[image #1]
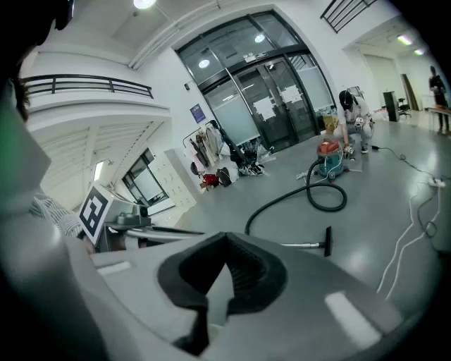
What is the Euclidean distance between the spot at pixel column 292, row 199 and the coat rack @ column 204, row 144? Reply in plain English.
The real-world distance between the spot at pixel column 292, row 199 and the coat rack @ column 204, row 144 is approximately 7.1 ft.
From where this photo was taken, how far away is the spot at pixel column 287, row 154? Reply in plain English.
From the lens, the spot at pixel column 287, row 154 is about 7.7 ft away.
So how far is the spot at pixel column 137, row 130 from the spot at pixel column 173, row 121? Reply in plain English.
The straight-line distance between the spot at pixel column 137, row 130 and the spot at pixel column 173, row 121 is 4.0 ft.
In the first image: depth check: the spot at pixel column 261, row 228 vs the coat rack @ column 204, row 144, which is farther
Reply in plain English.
As for the spot at pixel column 261, row 228 and the coat rack @ column 204, row 144, the farther away is the coat rack @ column 204, row 144.
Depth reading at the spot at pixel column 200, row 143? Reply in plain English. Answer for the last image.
The depth of the spot at pixel column 200, row 143 is 8.2 ft.
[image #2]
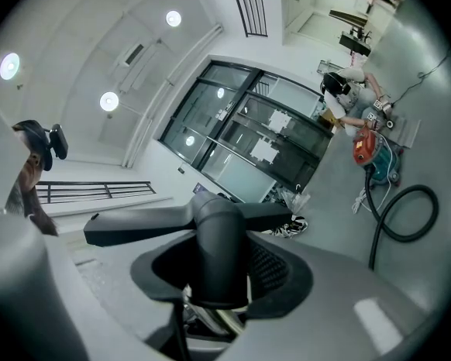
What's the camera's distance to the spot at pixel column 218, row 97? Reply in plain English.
The spot at pixel column 218, row 97 lies at roughly 9.9 ft from the camera.
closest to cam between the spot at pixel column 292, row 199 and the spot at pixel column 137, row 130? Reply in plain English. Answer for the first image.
When the spot at pixel column 292, row 199 and the spot at pixel column 137, row 130 are compared by distance to the camera, the closer is the spot at pixel column 292, row 199.
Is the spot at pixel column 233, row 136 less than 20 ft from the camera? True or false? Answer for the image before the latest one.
True.
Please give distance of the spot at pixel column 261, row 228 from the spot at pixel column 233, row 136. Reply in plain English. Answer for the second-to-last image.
The actual distance between the spot at pixel column 261, row 228 and the spot at pixel column 233, row 136 is close to 8.6 ft.
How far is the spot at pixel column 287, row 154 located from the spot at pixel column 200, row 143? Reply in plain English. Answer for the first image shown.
Between the spot at pixel column 287, row 154 and the spot at pixel column 200, row 143, the distance is 7.1 ft.
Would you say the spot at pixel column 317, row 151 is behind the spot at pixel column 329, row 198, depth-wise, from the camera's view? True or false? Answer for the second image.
True.
